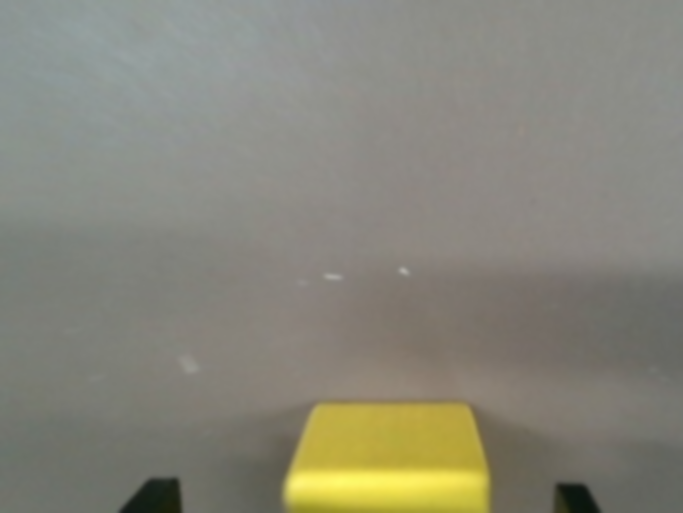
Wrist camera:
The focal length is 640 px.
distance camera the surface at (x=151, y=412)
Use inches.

8.3

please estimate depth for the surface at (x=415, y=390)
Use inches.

7.8

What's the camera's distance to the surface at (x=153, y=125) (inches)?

7.8

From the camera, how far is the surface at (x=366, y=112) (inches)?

7.4

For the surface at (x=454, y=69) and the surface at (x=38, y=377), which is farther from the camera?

surface at (x=38, y=377)

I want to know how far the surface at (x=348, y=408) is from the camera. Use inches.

7.5

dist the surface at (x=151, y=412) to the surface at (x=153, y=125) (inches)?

3.6

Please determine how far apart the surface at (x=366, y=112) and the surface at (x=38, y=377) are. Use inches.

5.3

